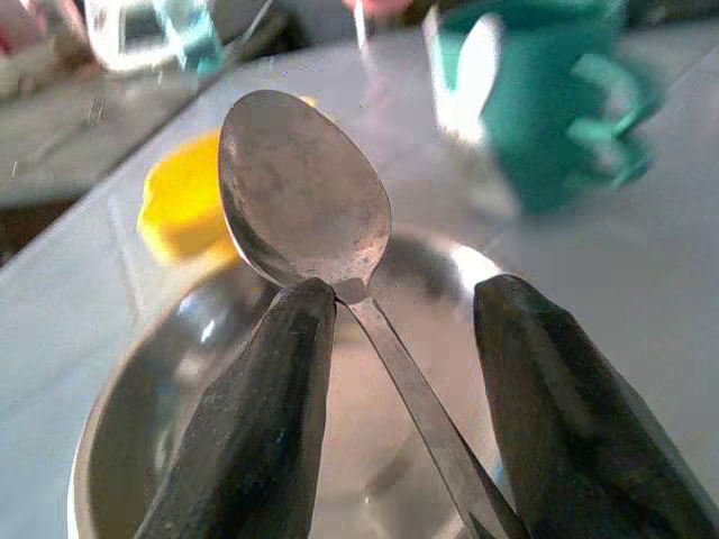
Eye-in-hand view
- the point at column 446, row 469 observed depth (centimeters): 7.8
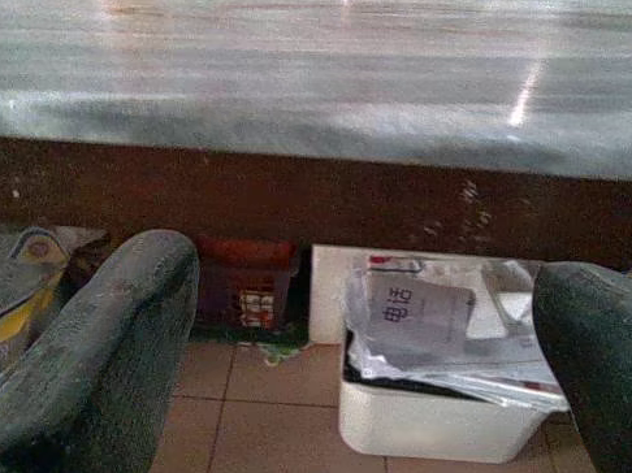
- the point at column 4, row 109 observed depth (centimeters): 20.8
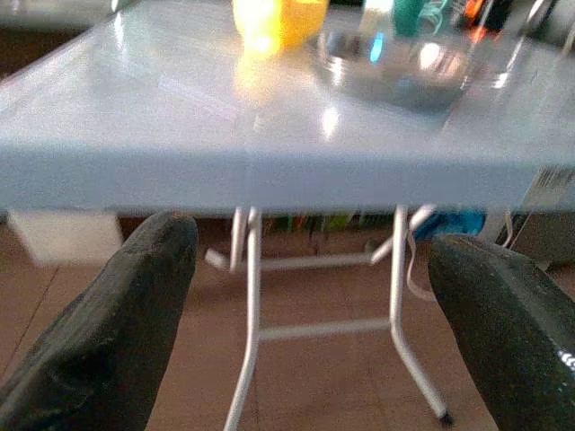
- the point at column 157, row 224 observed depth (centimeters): 8.8
